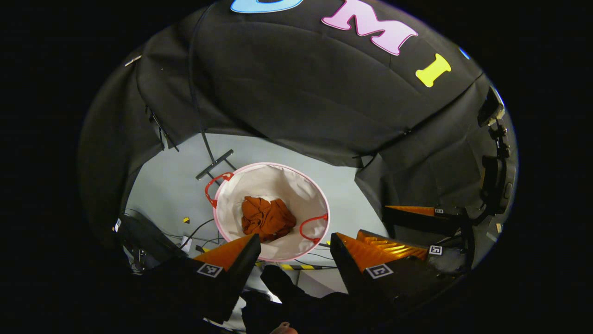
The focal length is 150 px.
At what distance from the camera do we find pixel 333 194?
36.16 inches

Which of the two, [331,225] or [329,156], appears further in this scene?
[329,156]

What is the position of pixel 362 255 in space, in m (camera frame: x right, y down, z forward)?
(0.050, 0.073, 0.084)

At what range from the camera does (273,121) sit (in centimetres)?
76.8

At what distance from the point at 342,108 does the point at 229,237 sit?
28.08 inches

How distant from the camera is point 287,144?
947 mm

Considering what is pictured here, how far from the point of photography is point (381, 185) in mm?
825

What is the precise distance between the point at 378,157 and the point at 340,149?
244 millimetres

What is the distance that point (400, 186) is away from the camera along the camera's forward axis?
71.2 cm

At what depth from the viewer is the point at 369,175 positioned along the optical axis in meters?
0.882

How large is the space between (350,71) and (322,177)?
0.726m

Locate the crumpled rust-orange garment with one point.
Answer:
(268,218)

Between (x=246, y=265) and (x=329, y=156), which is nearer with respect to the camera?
(x=246, y=265)

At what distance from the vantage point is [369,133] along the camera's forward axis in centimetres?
71.0

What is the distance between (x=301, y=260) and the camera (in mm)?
637

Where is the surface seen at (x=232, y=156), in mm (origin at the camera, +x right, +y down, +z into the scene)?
(-412, -98, 900)

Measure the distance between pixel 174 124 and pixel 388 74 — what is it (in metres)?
1.240

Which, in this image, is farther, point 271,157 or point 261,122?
point 271,157
